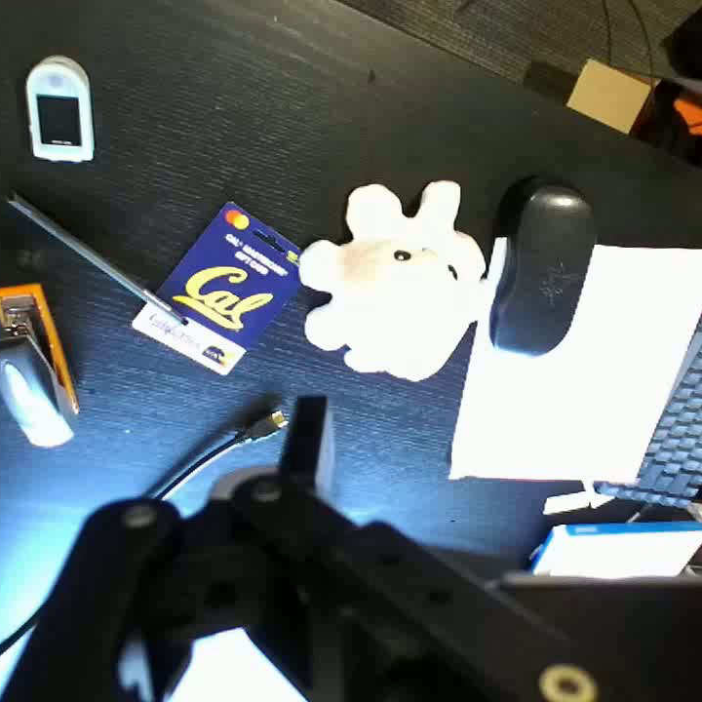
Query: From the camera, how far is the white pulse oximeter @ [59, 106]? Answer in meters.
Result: ~0.468 meters
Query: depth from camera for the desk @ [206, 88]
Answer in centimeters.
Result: ~50.6 centimeters
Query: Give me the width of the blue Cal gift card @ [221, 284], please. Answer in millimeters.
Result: ~91 millimeters
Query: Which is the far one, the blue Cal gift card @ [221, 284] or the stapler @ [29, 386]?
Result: the blue Cal gift card
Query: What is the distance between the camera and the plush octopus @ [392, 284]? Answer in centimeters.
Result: ~53.8 centimeters
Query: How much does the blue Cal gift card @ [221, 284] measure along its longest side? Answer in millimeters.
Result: ~135 millimeters
